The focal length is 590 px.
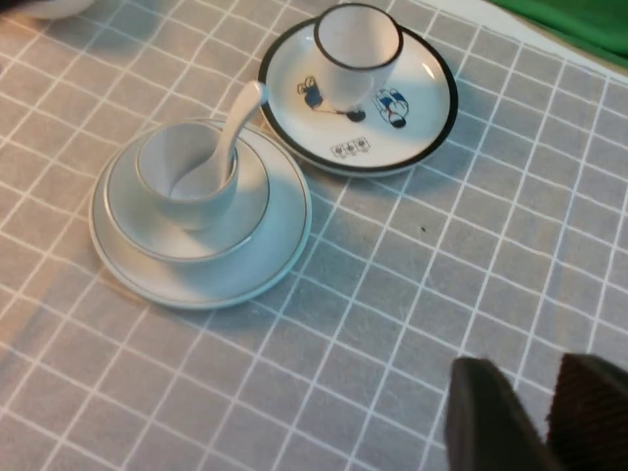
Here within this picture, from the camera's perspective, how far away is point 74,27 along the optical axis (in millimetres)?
580

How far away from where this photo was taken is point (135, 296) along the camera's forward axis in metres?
0.469

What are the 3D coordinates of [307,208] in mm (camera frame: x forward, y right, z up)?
(500, -5, 23)

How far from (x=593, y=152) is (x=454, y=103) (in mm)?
147

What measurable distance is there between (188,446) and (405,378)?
0.171 metres

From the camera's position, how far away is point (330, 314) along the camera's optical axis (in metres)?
0.480

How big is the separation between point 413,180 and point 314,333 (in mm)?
173

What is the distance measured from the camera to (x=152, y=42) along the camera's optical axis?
1.909 ft

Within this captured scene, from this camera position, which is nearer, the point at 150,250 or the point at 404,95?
the point at 150,250

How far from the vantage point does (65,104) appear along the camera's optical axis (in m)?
0.540

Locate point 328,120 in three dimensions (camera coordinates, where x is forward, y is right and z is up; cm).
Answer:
(55.9, 1.3, 10.8)

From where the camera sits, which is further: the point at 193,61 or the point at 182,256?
the point at 193,61

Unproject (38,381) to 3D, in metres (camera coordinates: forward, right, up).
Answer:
(0.432, -0.201, -0.106)

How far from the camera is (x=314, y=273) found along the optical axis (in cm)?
49.4

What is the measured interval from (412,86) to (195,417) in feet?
1.204

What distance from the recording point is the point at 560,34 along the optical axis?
0.645m

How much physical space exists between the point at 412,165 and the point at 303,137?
103 millimetres

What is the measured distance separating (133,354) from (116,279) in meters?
0.064

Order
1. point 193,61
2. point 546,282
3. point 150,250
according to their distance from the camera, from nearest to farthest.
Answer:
point 150,250 < point 546,282 < point 193,61

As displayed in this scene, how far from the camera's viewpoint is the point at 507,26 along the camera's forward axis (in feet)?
2.110

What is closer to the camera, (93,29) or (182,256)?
(182,256)

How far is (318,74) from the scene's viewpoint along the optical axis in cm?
53.0

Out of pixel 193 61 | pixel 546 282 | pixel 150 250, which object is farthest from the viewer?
pixel 193 61
